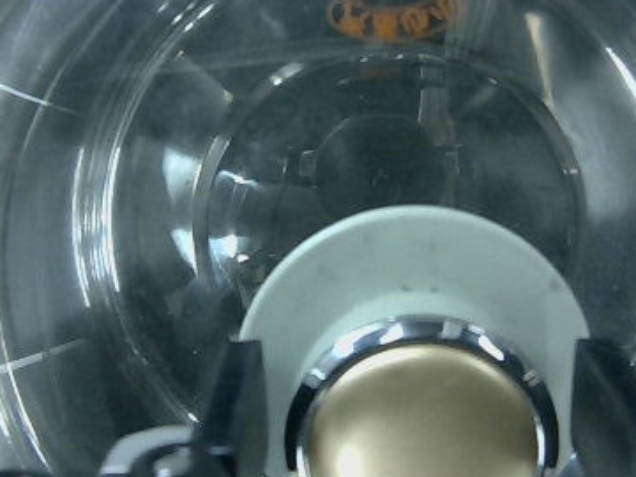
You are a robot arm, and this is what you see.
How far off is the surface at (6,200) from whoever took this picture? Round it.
0.20 metres
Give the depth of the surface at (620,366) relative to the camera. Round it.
0.14 metres
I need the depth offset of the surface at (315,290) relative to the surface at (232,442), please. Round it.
0.03 metres
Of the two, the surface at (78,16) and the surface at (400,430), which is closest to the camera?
the surface at (400,430)
